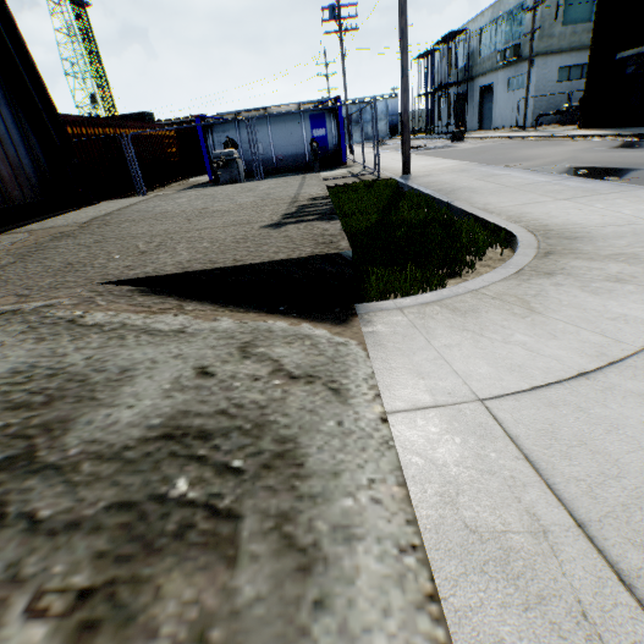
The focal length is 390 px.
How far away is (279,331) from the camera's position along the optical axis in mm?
2846

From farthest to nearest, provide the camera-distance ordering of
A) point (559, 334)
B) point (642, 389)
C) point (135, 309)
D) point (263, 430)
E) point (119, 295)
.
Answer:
point (119, 295) → point (135, 309) → point (559, 334) → point (642, 389) → point (263, 430)

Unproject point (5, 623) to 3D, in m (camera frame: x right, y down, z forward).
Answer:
(-0.87, 0.83, 1.07)

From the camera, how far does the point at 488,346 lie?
8.49 feet

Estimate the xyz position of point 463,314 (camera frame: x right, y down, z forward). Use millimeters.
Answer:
(1104, -57, 3048)

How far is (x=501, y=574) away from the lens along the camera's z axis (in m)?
1.29

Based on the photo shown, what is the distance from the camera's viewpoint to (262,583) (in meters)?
1.24

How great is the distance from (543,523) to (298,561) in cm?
90

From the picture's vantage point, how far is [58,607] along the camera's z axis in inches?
44.0

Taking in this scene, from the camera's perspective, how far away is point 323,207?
5.44 metres

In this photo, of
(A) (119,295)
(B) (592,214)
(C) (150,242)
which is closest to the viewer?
(A) (119,295)

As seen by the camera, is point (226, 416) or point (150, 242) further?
point (150, 242)

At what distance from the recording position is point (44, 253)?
15.8ft

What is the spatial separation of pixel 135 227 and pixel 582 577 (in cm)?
621

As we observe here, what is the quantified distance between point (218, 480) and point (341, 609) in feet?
2.17

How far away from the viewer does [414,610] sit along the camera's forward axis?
3.98 feet

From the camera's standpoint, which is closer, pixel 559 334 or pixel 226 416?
pixel 226 416

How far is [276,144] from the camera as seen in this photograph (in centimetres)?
1891

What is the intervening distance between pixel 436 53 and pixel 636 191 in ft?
178

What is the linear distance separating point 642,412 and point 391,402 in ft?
3.91

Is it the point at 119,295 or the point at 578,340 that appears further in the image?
the point at 119,295

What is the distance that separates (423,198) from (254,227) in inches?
193

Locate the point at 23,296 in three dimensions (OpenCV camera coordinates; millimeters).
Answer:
(-2435, -209, 3194)
